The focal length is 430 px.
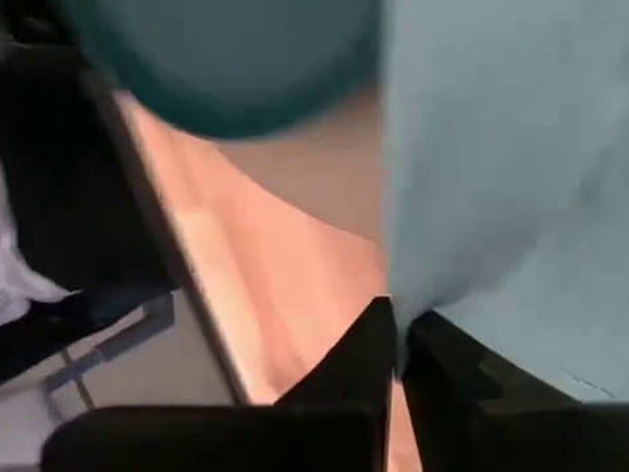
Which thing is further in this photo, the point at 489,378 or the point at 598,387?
the point at 598,387

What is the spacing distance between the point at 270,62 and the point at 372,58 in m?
0.050

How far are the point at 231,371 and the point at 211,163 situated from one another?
0.144 m

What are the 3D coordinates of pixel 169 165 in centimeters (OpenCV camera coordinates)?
(-8.6, -4.2, 26.0)

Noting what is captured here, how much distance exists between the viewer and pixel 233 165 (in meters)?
0.236

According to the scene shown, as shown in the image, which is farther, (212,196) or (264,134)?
(212,196)

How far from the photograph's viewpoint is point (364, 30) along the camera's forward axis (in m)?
0.171

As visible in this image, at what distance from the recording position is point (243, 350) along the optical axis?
0.282m

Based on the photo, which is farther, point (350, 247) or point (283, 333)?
point (283, 333)

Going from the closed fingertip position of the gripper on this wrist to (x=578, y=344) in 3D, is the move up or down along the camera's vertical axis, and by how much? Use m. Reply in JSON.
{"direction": "down", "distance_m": 0.027}

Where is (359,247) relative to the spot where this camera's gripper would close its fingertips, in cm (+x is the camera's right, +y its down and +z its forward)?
(0.4, -1.3, 10.6)

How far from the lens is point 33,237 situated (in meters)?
0.565

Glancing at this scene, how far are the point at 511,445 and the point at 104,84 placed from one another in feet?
0.945

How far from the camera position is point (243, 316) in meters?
0.272

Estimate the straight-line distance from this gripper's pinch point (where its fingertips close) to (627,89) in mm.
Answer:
116

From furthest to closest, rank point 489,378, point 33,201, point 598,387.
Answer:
1. point 33,201
2. point 598,387
3. point 489,378

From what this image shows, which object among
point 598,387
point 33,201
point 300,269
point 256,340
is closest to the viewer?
point 598,387

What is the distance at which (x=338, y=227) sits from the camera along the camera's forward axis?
21.7cm

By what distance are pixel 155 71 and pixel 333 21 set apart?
98mm

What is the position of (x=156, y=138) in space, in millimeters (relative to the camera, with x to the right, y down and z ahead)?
(-93, -58, 259)

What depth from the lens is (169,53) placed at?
0.712 ft

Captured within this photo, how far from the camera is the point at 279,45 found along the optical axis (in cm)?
19.2

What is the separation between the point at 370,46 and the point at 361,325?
0.428 feet

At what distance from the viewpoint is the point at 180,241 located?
27.7 cm

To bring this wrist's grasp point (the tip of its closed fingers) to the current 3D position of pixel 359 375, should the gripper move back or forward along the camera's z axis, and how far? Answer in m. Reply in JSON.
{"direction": "back", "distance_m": 0.044}

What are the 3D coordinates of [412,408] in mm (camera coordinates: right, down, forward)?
(21, 36, 87)
